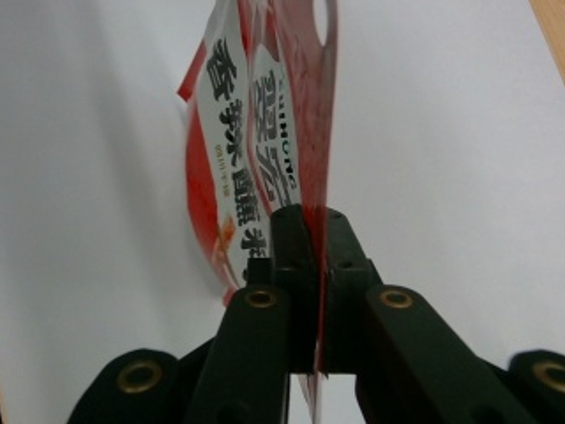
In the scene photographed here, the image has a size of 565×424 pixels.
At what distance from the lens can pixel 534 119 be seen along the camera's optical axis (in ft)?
1.142

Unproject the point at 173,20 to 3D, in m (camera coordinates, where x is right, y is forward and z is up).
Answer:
(-0.083, 0.289, 0.146)

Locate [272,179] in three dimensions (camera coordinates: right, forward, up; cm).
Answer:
(-0.4, 13.6, 1.2)

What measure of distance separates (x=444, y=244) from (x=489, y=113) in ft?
0.421

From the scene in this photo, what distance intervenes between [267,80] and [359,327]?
82 millimetres

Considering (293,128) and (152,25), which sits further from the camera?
(152,25)

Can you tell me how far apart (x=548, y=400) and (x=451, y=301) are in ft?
0.870

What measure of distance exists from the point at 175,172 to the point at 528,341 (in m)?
0.300

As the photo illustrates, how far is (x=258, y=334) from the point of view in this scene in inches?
2.44

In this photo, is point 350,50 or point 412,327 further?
point 350,50

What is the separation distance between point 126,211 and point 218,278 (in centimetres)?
7.7

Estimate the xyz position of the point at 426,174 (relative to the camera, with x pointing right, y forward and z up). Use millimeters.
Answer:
(116, 313, 31)

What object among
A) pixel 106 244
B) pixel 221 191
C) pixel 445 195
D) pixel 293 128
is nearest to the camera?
pixel 293 128

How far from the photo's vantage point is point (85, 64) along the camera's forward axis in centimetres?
26.7

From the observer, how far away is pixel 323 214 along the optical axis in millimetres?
88

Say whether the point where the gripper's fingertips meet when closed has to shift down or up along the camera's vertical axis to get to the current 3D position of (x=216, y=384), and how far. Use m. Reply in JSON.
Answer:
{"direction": "down", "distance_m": 0.017}

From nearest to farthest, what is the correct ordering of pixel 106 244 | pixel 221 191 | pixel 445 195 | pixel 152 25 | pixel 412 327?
pixel 412 327
pixel 221 191
pixel 106 244
pixel 152 25
pixel 445 195

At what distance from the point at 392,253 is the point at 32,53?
29.6cm

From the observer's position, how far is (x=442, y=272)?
299 mm

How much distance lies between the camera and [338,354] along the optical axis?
3.06 inches

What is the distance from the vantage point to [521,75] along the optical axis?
35.5 centimetres

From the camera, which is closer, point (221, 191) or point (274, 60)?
point (274, 60)

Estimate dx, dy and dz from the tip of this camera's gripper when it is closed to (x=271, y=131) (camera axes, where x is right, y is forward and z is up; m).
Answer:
(-0.009, 0.016, 0.033)

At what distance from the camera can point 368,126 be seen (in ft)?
1.014

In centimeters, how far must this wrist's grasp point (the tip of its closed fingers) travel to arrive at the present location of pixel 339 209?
18.2

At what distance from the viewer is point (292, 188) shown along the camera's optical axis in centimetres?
11.6

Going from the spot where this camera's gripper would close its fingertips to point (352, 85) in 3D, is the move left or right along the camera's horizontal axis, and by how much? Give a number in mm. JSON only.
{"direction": "right", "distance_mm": 51}
